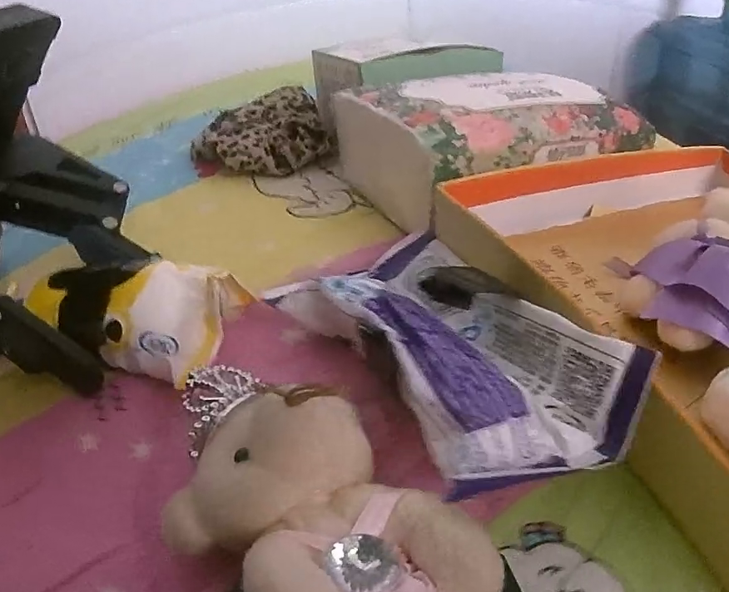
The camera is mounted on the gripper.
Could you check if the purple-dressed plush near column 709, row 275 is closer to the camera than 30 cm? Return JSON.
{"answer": true}
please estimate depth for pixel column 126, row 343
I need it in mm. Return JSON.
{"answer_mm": 165}
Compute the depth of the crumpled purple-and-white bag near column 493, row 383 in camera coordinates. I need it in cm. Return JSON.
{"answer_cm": 11.6}
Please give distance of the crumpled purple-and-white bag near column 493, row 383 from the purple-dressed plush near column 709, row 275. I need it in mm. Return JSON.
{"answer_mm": 106}
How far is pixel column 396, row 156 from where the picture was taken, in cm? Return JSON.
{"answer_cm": 21.0}
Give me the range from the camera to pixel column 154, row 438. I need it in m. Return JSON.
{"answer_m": 0.154}
